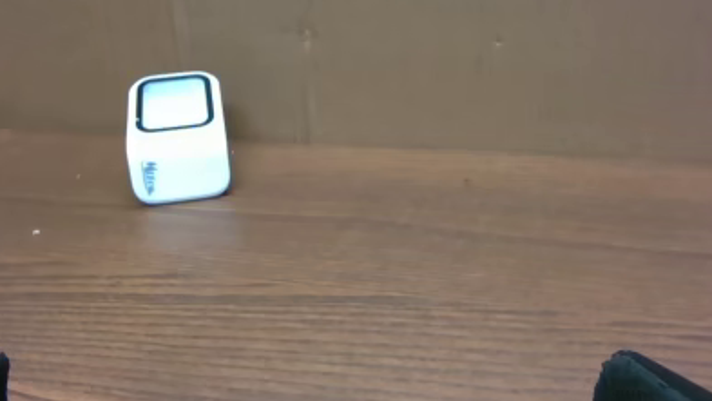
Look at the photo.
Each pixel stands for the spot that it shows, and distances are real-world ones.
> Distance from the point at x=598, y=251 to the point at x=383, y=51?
27.9 cm
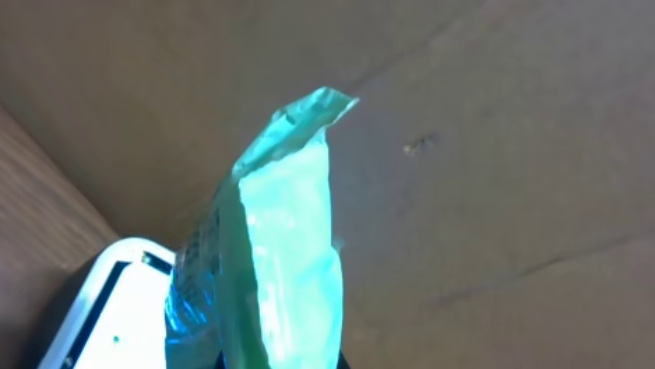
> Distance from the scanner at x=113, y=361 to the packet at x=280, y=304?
18.5 cm
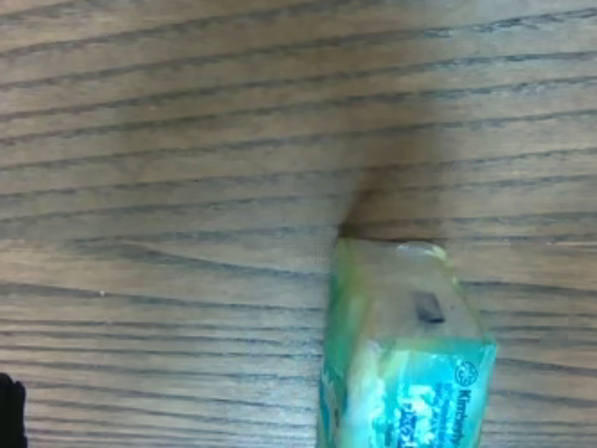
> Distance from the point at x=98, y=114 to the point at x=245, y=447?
10.0 cm
